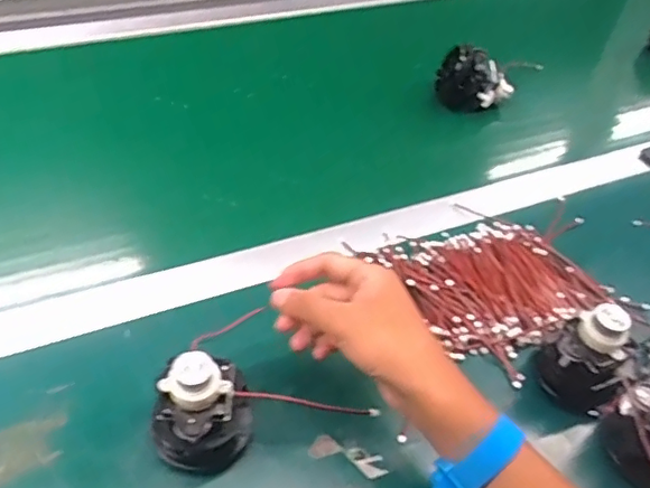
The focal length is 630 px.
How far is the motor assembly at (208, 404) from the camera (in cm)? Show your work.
Endpoints: (200, 349), (200, 474)
True size ≈ 8.4 cm
Size in the image = 474 - 349 = 125 px
Depth = focal length × true size / size in the image = 630 × 8.4 / 125 = 42.3 cm
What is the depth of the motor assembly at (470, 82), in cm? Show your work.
Endpoints: (434, 87), (514, 87)
True size ≈ 10.0 cm
Size in the image = 514 - 434 = 80 px
Depth = focal length × true size / size in the image = 630 × 10.0 / 80 = 78.8 cm
